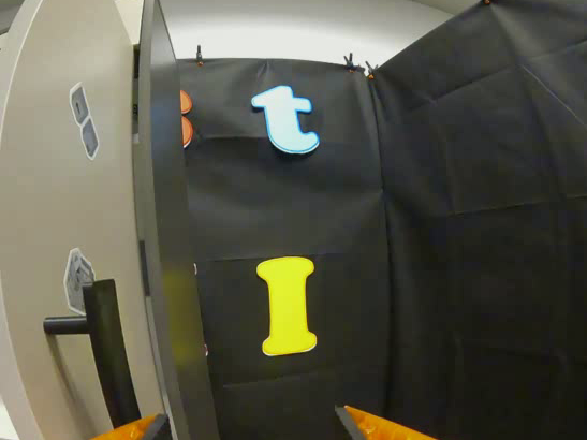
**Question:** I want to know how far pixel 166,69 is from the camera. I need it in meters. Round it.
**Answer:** 0.50

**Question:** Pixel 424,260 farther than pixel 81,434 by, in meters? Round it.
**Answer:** 0.83

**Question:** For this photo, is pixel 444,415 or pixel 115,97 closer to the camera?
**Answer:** pixel 115,97

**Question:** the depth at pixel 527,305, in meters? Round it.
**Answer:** 0.62

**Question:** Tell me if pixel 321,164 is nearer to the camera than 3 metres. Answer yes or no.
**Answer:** yes

